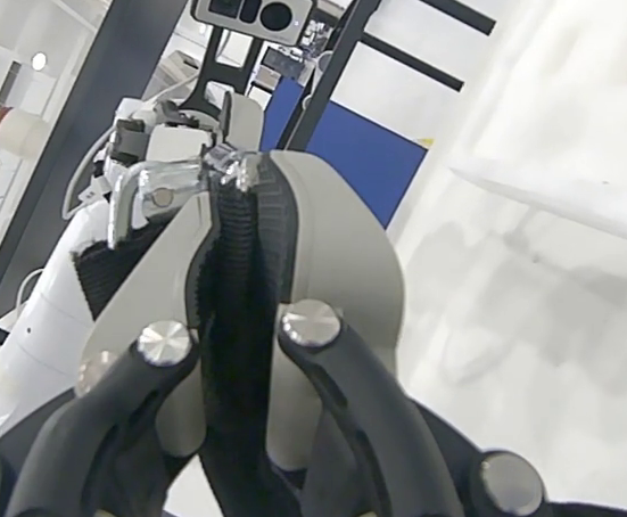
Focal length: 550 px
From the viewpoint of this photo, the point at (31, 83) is 521.7 cm away.
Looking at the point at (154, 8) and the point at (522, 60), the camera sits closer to the point at (522, 60).
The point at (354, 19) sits 79.6 cm from the camera.
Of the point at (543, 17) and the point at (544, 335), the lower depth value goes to the point at (544, 335).
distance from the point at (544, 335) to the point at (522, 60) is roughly 22.2 cm
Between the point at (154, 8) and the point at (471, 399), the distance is 77.6 cm.
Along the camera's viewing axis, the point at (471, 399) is 37.8 cm out.
